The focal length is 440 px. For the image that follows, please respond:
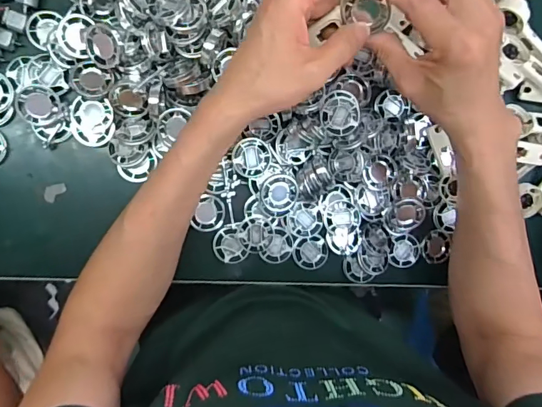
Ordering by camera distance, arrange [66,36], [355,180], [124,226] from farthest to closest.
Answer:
[355,180] → [66,36] → [124,226]

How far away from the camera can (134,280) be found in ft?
1.299

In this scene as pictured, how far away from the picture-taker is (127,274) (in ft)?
1.278

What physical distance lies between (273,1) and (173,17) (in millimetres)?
125

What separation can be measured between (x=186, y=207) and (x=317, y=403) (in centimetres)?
19.2

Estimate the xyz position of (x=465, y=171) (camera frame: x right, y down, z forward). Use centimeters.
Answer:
(17.3, -2.8, 39.3)

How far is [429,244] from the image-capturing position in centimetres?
51.4

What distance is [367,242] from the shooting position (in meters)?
0.490

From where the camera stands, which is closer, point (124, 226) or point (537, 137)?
point (124, 226)

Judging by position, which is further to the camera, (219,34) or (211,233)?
(211,233)

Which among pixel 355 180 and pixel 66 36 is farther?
pixel 355 180

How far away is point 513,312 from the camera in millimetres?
413

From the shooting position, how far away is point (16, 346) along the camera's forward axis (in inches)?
23.35

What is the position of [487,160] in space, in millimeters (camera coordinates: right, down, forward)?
(184, -36, 375)

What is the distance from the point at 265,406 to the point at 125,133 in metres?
0.289

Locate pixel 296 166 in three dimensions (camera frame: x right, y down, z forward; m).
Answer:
(0.027, -0.040, 0.479)

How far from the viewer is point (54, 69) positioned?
434mm

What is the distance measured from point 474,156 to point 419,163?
116 mm

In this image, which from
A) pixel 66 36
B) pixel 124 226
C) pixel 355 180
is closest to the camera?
pixel 124 226

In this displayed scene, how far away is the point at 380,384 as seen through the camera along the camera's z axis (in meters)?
0.348

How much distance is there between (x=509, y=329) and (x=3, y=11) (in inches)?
22.38

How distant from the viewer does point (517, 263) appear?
0.413 m

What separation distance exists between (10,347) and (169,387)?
37.5cm
